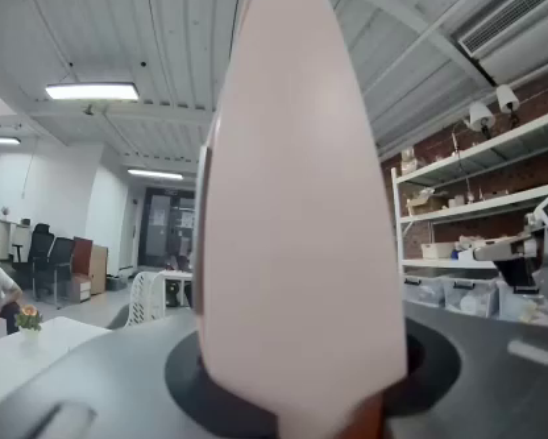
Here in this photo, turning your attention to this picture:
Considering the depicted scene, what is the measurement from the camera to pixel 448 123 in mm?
1613

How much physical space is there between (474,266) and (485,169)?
40.49 inches

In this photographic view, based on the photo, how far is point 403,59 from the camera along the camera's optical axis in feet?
4.25

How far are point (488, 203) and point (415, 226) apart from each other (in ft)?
4.37

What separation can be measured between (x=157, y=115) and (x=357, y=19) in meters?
2.54

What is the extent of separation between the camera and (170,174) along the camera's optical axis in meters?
3.85

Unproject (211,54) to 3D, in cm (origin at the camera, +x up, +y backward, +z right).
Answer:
(156.8, -154.1, -67.2)

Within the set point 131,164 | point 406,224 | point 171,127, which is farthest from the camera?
point 131,164

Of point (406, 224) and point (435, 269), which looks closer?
point (435, 269)

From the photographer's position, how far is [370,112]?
7.253ft

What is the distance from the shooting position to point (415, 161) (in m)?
1.55

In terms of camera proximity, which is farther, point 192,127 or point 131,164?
point 131,164

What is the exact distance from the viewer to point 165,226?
16.114ft

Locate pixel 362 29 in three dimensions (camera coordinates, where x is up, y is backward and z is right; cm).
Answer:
(157.6, -109.7, 68.7)

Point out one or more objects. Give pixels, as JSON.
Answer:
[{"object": "folder", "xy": [294, 206]}]

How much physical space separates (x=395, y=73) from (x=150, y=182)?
18.065 feet

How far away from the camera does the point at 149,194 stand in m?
4.84

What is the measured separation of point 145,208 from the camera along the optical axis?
15.782 ft
